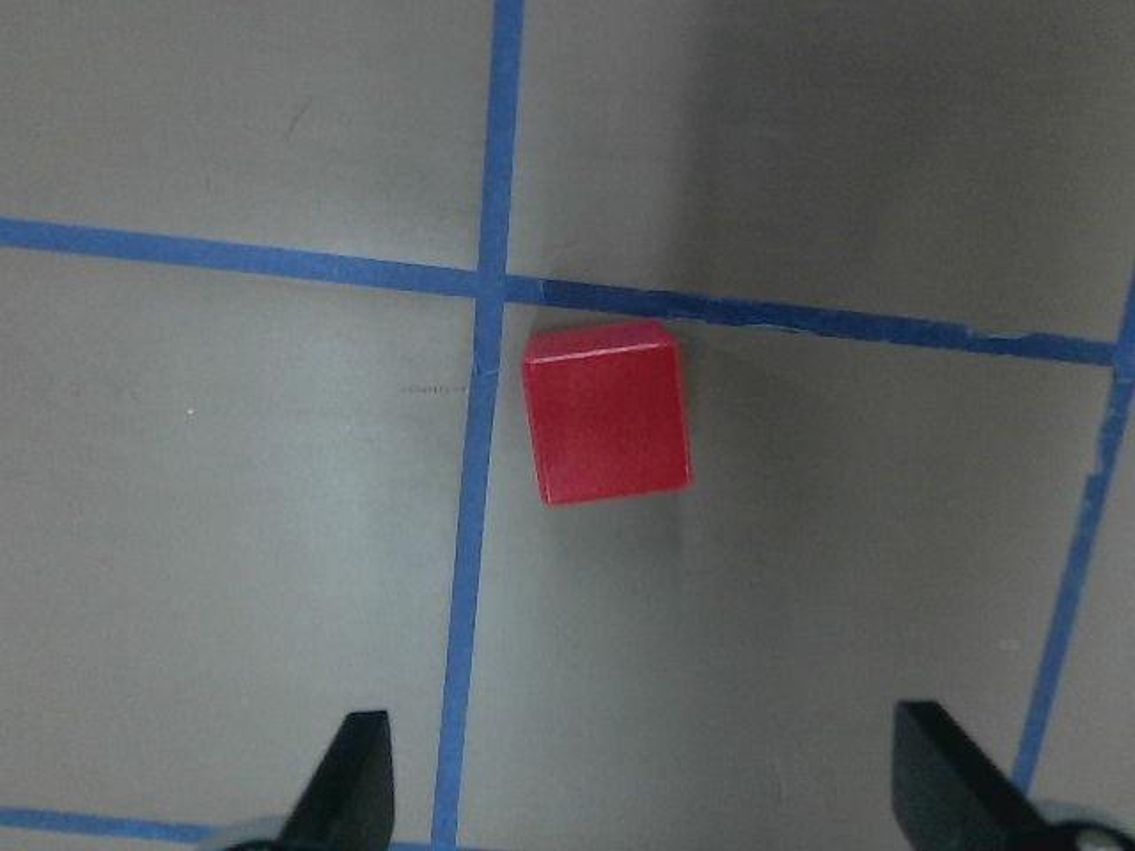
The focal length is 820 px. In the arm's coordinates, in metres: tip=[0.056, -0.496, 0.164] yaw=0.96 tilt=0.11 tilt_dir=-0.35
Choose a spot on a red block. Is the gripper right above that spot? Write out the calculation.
Red block: at (600, 385)
Going straight down, the gripper lands at: (595, 490)
Offset right in the picture ≈ 0.000 m
Offset up in the picture ≈ 0.049 m
Picture right, in the arm's axes = (cos(yaw), sin(yaw)) = (cos(0.96), sin(0.96)) = (0.574, 0.819)
Picture up, in the arm's axes = (-sin(yaw), cos(yaw)) = (-0.819, 0.574)
Move = offset right × picture right + offset up × picture up = 0.000 × (0.574, 0.819) + 0.049 × (-0.819, 0.574) = (-0.040, 0.028) m
Goal = tip + move = (0.056, -0.496) + (-0.040, 0.028) = (0.016, -0.468) m
Length of the move = √((-0.040)² + 0.028²) = 0.049 m
Lined up (within 0.02 m)? 0.049 ≥ 0.02, so no
